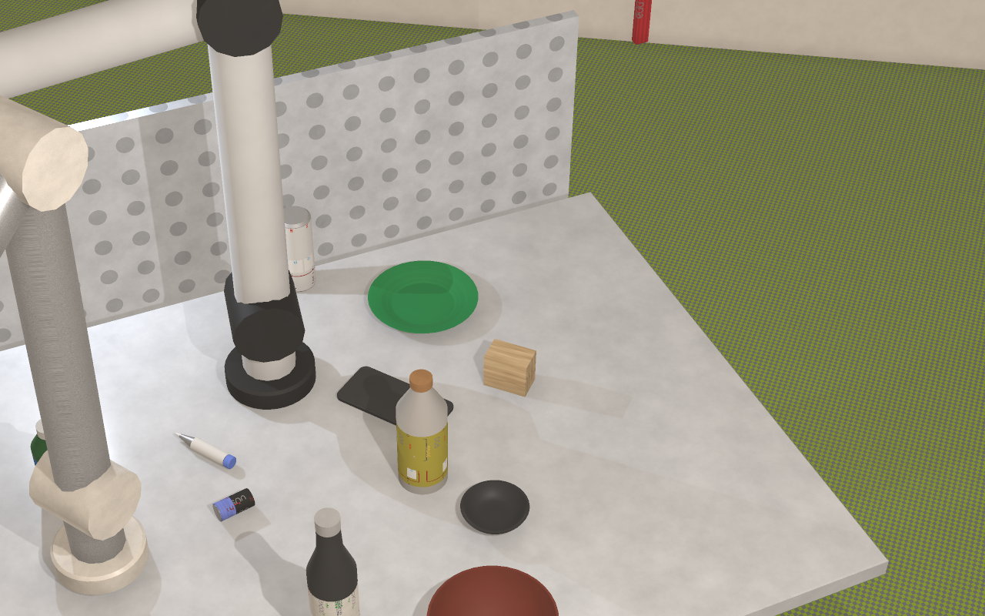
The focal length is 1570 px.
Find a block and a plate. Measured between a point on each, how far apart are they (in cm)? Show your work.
Block: at (509, 367), depth ~ 225.0 cm
Plate: at (422, 296), depth ~ 243.1 cm
Difference in the image plane ~ 16.7 cm
Depth difference = 243.1 - 225.0 = 18.1 cm
Straight-line distance = sqrt(difference in the image plane**2 + depth difference**2) = sqrt(16.7**2 + 18.1**2) = 24.6 cm
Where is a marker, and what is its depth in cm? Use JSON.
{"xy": [209, 450], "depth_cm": 216.5}
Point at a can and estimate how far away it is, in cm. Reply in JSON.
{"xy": [300, 247], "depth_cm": 237.9}
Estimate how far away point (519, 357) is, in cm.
225.5
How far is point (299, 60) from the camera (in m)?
4.577
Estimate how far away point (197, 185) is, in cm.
241.7
